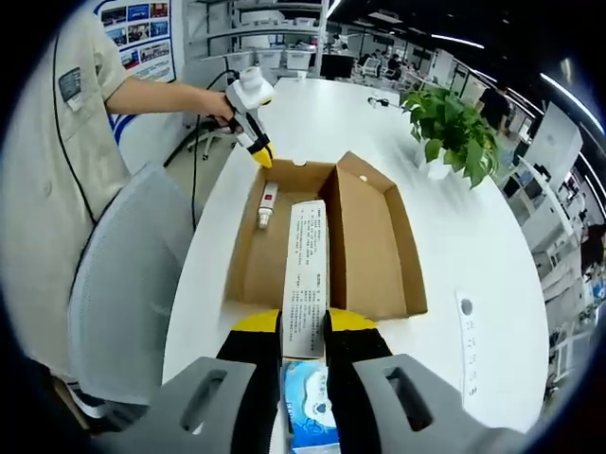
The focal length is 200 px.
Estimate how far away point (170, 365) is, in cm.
21.1
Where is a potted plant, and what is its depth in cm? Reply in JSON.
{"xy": [459, 137], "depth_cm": 37.7}
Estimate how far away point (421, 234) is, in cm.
41.2
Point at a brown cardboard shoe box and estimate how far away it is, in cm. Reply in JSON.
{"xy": [375, 274], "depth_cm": 28.6}
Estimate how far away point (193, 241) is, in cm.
36.0
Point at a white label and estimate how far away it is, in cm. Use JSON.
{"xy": [304, 305], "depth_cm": 11.4}
